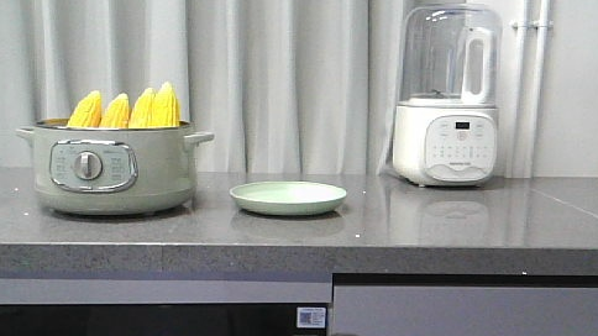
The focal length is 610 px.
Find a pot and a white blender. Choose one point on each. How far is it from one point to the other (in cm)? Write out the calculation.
Pot: at (92, 169), depth ≈ 90.9 cm
White blender: at (445, 111), depth ≈ 121.2 cm
Offset across the image ≈ 59.7 cm
Depth offset = 121.2 - 90.9 = 30.3 cm
Total distance = √(offset across the image² + depth offset²) = √(59.7² + 30.3²) = 66.9 cm
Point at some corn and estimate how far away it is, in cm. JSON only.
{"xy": [85, 116], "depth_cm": 101.7}
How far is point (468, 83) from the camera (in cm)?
126.6
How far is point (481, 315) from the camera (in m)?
0.856
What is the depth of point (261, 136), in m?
1.416
